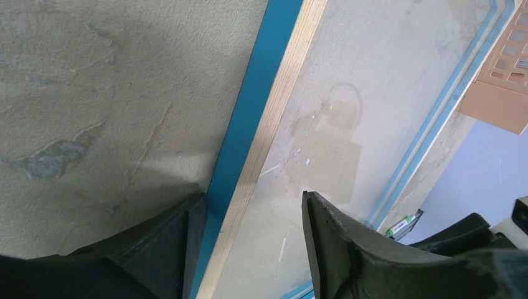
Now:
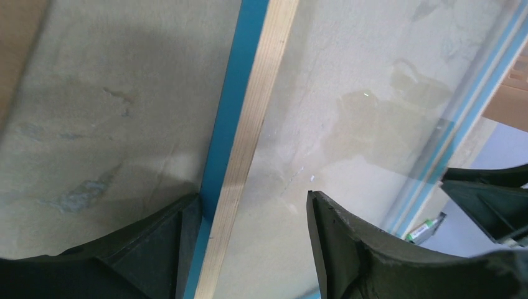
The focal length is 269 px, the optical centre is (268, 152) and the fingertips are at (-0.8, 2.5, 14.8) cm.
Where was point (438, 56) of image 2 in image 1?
[433, 45]
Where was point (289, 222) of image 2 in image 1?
[285, 219]
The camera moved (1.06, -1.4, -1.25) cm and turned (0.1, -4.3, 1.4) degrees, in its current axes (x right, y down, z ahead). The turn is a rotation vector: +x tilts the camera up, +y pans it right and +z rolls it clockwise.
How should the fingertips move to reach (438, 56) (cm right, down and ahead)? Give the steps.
Match in image 1: (433, 45)
Lens distortion: small
Without the rotation = (433, 45) rotated by (-0.1, 4.3, -1.4) degrees = (459, 36)
Parallax in x = 459 − 438 = 21 px
Pixels from centre = 459 − 268 = 191 px
Depth = (focal length × move right − pixels from centre × move ahead) / parallax = (269 × 1.06 − 191 × (-1.25)) / 21 = (285.14 − (-238.75)) / 21 = 523.89 / 21 = 24.9 cm
Right of the camera ≈ 16.0 cm
Down from the camera ≈ -9.0 cm
Offset = (right, down, depth) − fingertips = (16.0, -9.0, 24.9) − (-0.8, 2.5, 14.8) = (16.8, -11.5, 10.1) cm
Would closing now pinch that exact spot? no
